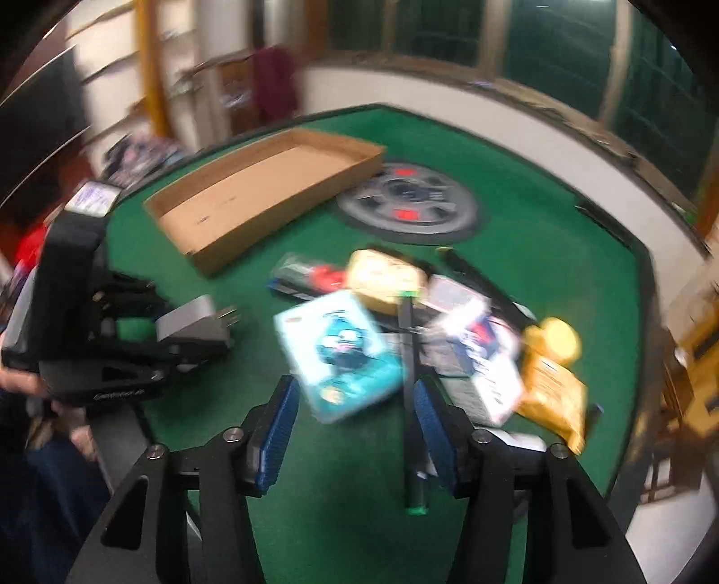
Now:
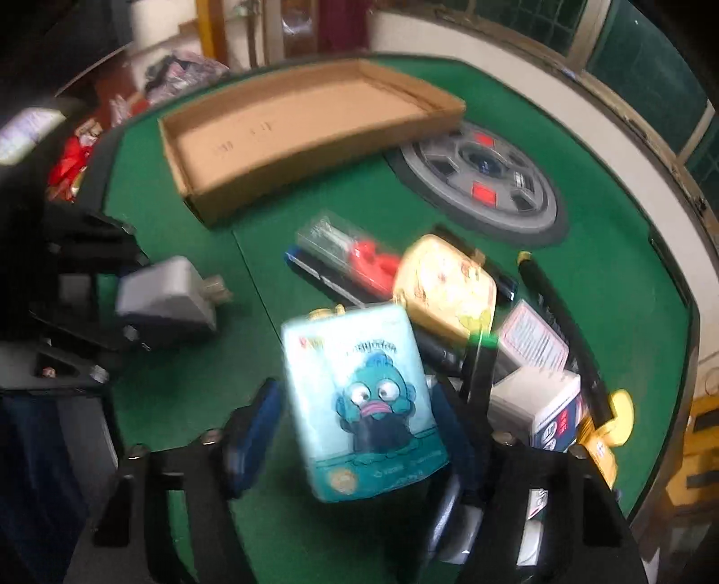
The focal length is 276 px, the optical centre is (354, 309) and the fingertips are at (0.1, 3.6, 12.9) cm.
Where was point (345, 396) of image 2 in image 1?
[323, 345]
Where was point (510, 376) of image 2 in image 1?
[435, 319]
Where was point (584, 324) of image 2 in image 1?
[508, 283]
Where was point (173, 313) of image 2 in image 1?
[201, 334]
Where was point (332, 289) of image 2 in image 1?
[303, 299]
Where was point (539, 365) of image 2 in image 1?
[462, 312]
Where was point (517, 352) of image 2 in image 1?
[441, 307]
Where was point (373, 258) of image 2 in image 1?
[327, 274]
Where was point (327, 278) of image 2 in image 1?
[299, 294]
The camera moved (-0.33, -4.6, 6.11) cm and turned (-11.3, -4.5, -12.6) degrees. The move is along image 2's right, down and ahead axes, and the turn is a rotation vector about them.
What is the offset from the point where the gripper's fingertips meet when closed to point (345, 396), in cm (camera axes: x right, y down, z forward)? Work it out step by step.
Match in image 1: (323, 345)
Lens distortion: small
Corrected for the turn = (323, 345) rotated by (11.3, 4.5, 12.6) degrees = (344, 286)
Parallax in y = 286 - 396 = -110 px
Pixels from centre = 286 - 309 = -23 px
Depth = (focal length · move down - pixels from centre · move ahead) / parallax = (276 · (-4.6) - (-23) · 6.11) / (-110) = (-1269.6 - (-140.53)) / (-110) = -1129.07 / (-110) = 10.3 cm
Right of the camera ≈ -0.3 cm
Down from the camera ≈ 3.4 cm
Offset = (right, down, depth) - fingertips = (-0.3, 3.4, 10.3) - (0.1, 3.6, 12.9) = (-0.4, -0.2, -2.6) cm
Between the fingers? yes
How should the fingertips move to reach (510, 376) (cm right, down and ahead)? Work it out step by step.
Match in image 1: (435, 319)
Lens distortion: too large to triangulate
Depth by eye ≈ 11.9 cm
Right of the camera ≈ 7.8 cm
Down from the camera ≈ 3.4 cm
Offset = (right, down, depth) - fingertips = (7.8, 3.4, 11.9) - (0.1, 3.6, 12.9) = (7.7, -0.2, -1.0) cm
Between the fingers? no
